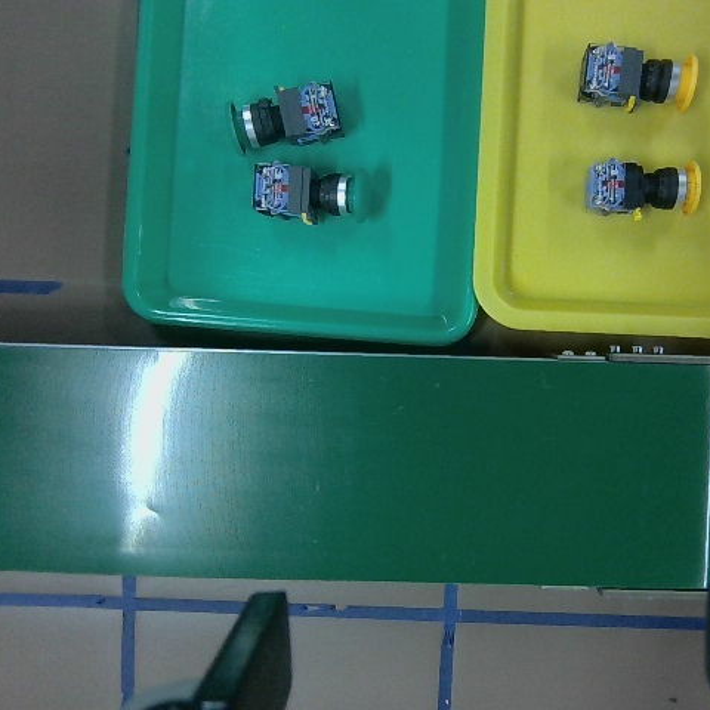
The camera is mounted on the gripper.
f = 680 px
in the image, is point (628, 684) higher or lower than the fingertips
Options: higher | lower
lower
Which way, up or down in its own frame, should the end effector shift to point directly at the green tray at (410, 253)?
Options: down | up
up
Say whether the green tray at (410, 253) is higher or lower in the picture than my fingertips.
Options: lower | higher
higher
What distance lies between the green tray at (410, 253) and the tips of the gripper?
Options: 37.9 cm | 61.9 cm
37.9 cm
